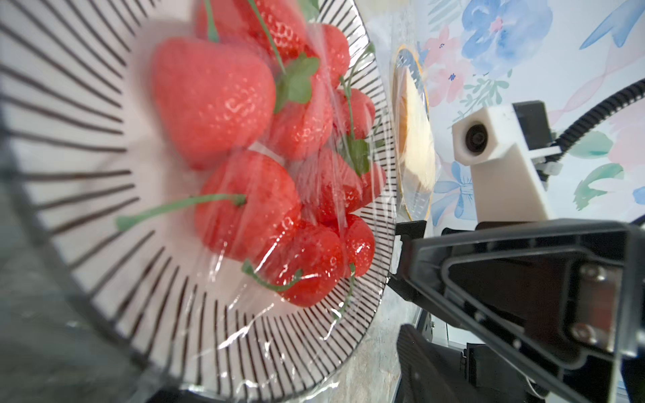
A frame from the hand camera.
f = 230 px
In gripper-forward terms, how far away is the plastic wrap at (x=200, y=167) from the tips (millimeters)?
7mm

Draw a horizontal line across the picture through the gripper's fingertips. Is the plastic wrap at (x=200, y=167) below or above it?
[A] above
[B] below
A

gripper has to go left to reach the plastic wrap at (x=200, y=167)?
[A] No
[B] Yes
B

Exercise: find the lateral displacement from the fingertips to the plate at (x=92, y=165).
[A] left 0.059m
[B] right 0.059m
A

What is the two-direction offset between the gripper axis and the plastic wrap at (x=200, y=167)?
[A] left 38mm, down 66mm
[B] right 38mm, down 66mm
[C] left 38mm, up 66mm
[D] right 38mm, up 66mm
C

